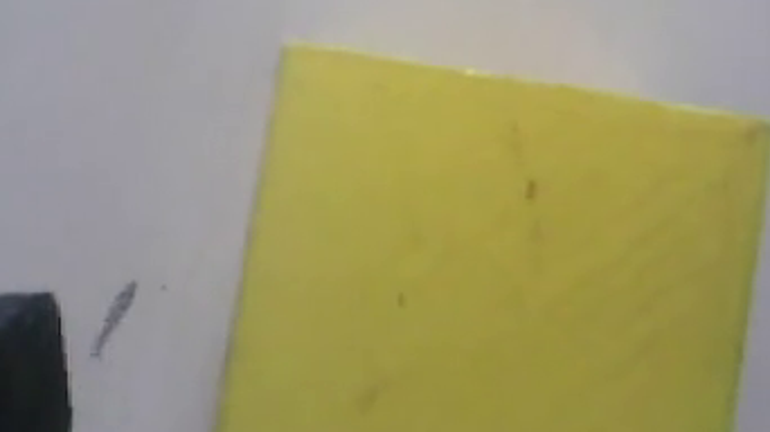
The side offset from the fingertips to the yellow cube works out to 0.1 inches to the left.
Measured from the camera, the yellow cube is 4.9 inches away.
